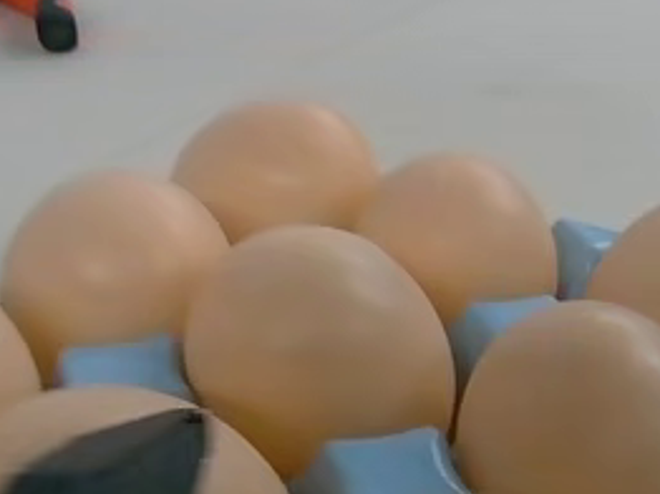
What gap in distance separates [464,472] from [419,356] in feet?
0.073

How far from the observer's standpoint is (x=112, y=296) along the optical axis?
0.177 meters

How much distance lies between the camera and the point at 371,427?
151 mm

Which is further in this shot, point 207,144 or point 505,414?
point 207,144

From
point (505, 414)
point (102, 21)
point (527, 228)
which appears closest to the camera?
point (505, 414)

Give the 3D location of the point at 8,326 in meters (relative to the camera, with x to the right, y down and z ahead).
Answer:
(-0.051, 0.013, 0.168)

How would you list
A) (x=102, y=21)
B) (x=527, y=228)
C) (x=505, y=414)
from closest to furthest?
(x=505, y=414) < (x=527, y=228) < (x=102, y=21)

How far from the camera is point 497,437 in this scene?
5.57 inches

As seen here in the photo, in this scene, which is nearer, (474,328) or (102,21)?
(474,328)

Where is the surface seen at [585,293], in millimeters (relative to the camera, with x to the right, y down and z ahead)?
(48, 9, 185)

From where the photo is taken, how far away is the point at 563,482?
133mm

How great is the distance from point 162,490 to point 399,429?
6.7cm

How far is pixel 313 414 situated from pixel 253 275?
0.090 ft

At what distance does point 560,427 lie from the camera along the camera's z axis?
13.6 cm

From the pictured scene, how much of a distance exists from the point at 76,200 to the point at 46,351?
0.029m

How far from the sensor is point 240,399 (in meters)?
0.157

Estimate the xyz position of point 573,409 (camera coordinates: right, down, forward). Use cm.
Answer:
(3.4, 2.3, 13.7)

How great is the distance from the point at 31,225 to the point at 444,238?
7.7cm

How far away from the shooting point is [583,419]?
135 mm

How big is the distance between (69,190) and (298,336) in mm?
60

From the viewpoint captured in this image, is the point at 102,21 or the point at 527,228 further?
the point at 102,21

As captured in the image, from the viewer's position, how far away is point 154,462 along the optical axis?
0.291 ft

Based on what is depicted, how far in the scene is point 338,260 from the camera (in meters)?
0.167
